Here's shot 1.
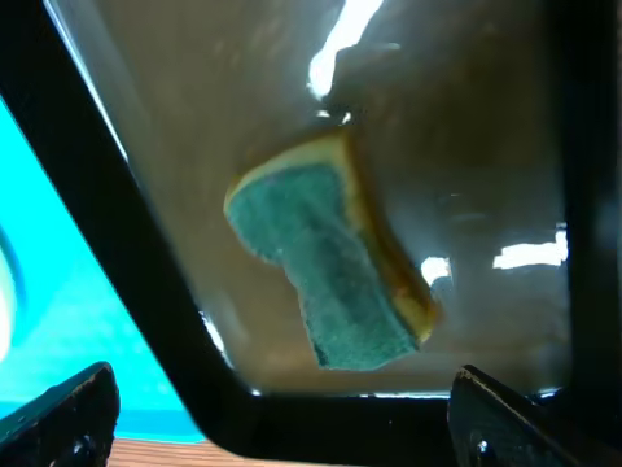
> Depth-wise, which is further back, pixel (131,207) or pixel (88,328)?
pixel (88,328)
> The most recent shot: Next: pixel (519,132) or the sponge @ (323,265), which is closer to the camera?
pixel (519,132)
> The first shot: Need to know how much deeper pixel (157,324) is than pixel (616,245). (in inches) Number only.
1.8
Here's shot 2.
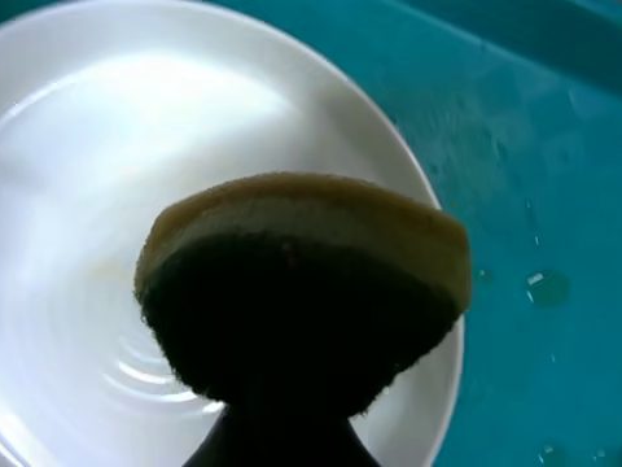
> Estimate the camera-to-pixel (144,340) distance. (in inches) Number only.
5.5
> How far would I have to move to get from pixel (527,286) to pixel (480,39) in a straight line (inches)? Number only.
3.1
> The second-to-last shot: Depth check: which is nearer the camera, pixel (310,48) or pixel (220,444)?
pixel (310,48)
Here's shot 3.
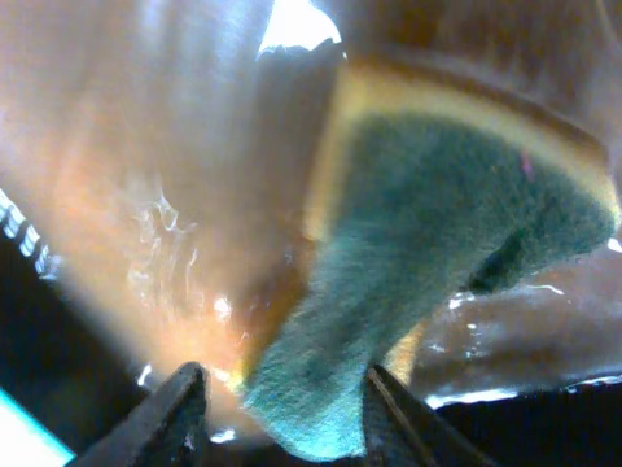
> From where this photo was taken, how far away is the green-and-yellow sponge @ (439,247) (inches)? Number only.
3.4
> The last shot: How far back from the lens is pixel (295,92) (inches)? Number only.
3.8
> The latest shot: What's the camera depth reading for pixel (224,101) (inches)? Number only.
3.9
